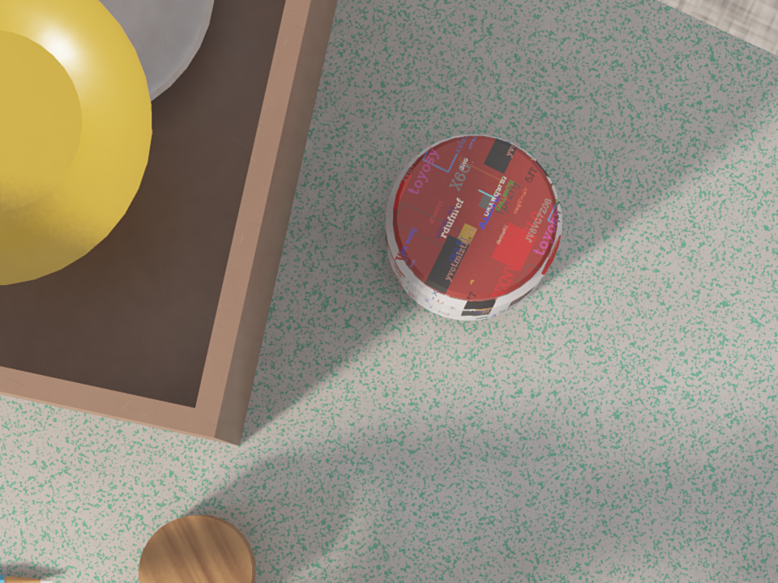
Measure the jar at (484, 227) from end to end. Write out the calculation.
Physical size ≈ 8.2 cm
Edge pixels: (386, 227), (561, 227)
Apparent size = 561 - 386 = 175 px
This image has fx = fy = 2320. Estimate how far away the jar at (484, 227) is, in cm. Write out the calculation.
Distance from the camera = focal length * physical size / apparent size = 2320 * 8.2 / 175 = 108.7 cm
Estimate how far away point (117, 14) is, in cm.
116.7
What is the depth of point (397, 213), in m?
1.070
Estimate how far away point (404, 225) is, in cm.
107.0
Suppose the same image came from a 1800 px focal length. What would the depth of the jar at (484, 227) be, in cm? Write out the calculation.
Distance from the camera = focal length * physical size / apparent size = 1800 * 8.2 / 175 = 84.3 cm
